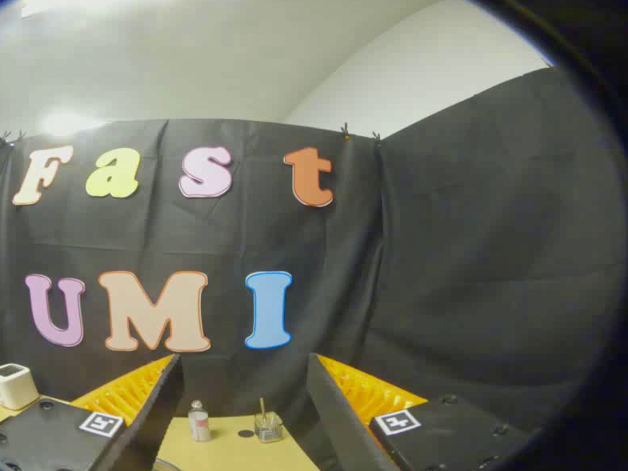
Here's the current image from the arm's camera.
Find the distance between point 65,291 and the camera. Use millimeters. 517
How far off is point 267,433 from whoever took this picture? Use millimeters. 565
Let me know the depth of point 186,328. Use millimeters. 709
Along the viewing direction, how far away is point 236,425? Use millimeters. 650
Tell me the distance from the camera to point 377,280. Use millimeters. 1057
Is it more than 1400 millimetres from the camera to point 304,209? Return a boolean. False
Estimate depth: point 274,94. Use millimeters. 2041
